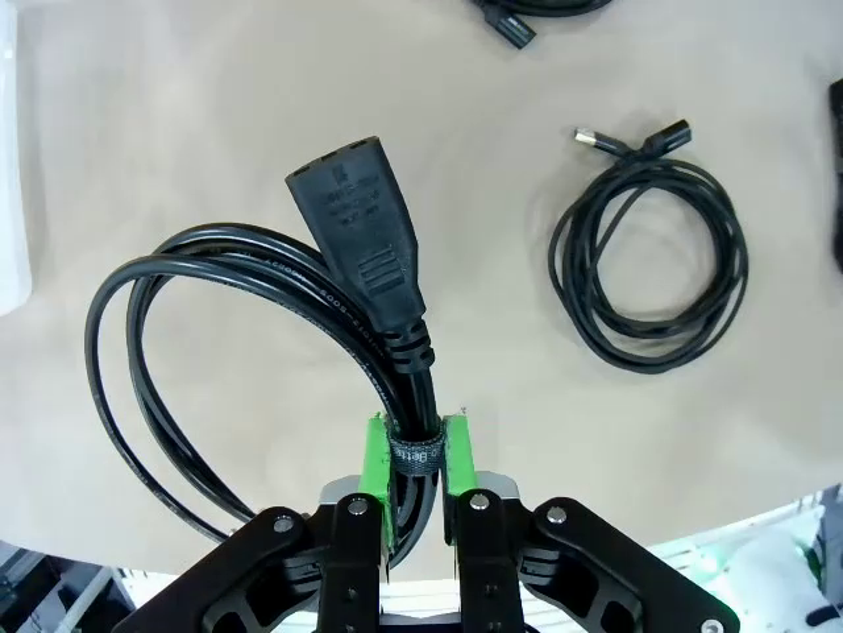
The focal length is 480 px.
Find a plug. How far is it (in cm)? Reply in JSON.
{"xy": [347, 194], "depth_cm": 9.8}
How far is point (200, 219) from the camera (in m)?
0.29
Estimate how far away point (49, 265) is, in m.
0.30
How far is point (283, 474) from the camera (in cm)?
33.5
